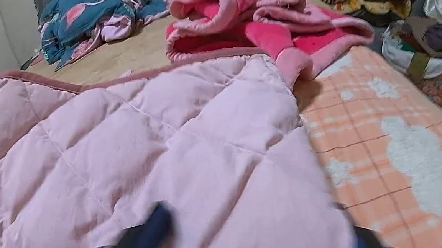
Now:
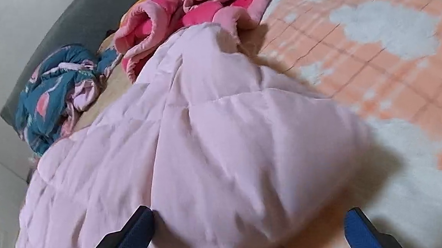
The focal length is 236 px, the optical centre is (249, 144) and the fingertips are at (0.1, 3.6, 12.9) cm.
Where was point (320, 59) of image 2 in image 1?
[353, 161]
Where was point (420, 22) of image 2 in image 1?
out of view
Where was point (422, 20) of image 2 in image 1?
out of view
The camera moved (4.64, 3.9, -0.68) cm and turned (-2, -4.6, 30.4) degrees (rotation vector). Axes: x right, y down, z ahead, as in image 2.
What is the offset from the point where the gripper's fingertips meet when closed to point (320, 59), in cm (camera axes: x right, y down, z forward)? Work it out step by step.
In image 1: (353, 161)
Lens distortion: large, but it mostly cancels out here
Corrected for the turn = (353, 161) rotated by (2, 4.6, -30.4) degrees = (368, 91)
Disparity in x = 368 - 320 = 48 px
Pixels from centre = 368 - 249 = 119 px
Depth = (focal length * move right - pixels from centre * move ahead) / disparity = (236 * 4.64 - 119 * (-0.68)) / 48 = (1095.04 - (-80.92)) / 48 = 1175.96 / 48 = 24.5 cm
Right of the camera ~ 8.0 cm
Down from the camera ~ -9.7 cm
Offset = (right, down, depth) - fingertips = (8.0, -9.7, 24.5) - (0.1, 3.6, 12.9) = (7.9, -13.3, 11.6) cm
Between the fingers? no
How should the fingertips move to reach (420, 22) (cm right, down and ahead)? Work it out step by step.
In image 1: out of view, so can't triangulate
Depth ~ 18.0 cm
Right of the camera ~ 18.6 cm
Down from the camera ~ -13.4 cm
Offset = (right, down, depth) - fingertips = (18.6, -13.4, 18.0) - (0.1, 3.6, 12.9) = (18.5, -17.0, 5.1) cm
Between the fingers? no
